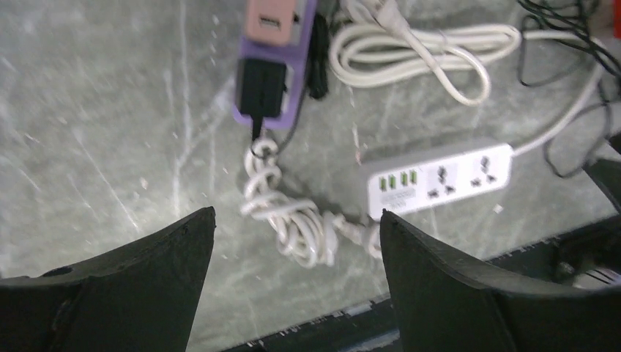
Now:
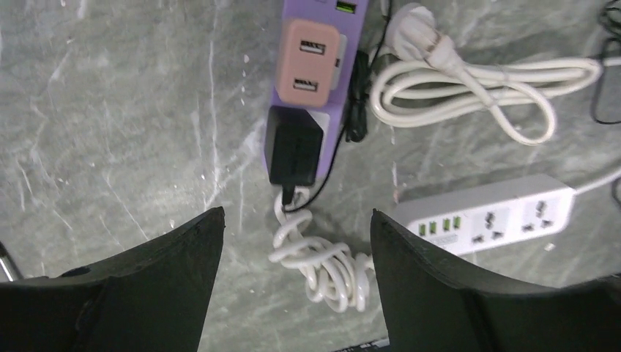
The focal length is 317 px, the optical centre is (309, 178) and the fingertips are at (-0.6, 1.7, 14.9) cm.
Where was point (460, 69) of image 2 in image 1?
[404, 29]
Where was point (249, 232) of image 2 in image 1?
[220, 192]
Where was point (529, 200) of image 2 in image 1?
[474, 156]
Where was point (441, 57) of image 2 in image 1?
[387, 15]
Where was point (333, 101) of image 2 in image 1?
[296, 55]
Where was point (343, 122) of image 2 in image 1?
[306, 79]
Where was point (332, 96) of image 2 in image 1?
[295, 50]
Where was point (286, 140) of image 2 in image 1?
[254, 73]
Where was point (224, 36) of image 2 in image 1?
out of view
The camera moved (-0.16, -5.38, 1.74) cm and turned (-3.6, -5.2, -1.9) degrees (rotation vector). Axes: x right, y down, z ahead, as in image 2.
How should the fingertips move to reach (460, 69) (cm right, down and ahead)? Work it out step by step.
In image 1: (404, 29)
Lens distortion: small
With the camera's turn undone = (404, 29) rotated by (3.6, 5.2, 1.9) degrees = (446, 2)
Parallax in y = 2 − 69 = -67 px
Pixels from centre = 2 − 178 = -176 px
Depth = (focal length × move down − pixels from centre × move ahead) / parallax = (317 × (-5.38) − (-176) × 1.74) / (-67) = (-1705.46 − (-306.24)) / (-67) = -1399.22 / (-67) = 20.9 cm
Right of the camera = (x − centre x) × depth / focal length = (460 − 309) × 20.9 / 317 = 10.0 cm
Down from the camera = (y − centre y) × depth / focal length = (69 − 178) × 20.9 / 317 = -7.2 cm
From the fingertips = (right, down, depth) − fingertips = (10.0, -7.2, 20.9) − (-0.6, 1.7, 14.9) = (10.6, -8.9, 6.0) cm
Would closing now pinch that exact spot? no
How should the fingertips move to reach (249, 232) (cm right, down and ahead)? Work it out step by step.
In image 1: (220, 192)
Lens distortion: small
With the camera's turn undone = (220, 192) rotated by (3.6, 5.2, 1.9) degrees = (250, 170)
Parallax in y = 170 − 232 = -62 px
Pixels from centre = 170 − 178 = -8 px
Depth = (focal length × move down − pixels from centre × move ahead) / parallax = (317 × (-5.38) − (-8) × 1.74) / (-62) = (-1705.46 − (-13.92)) / (-62) = -1691.54 / (-62) = 27.3 cm
Right of the camera = (x − centre x) × depth / focal length = (249 − 309) × 27.3 / 317 = -5.2 cm
Down from the camera = (y − centre y) × depth / focal length = (232 − 178) × 27.3 / 317 = 4.7 cm
From the fingertips = (right, down, depth) − fingertips = (-5.2, 4.7, 27.3) − (-0.6, 1.7, 14.9) = (-4.6, 3.0, 12.4) cm
Would closing now pinch that exact spot? no
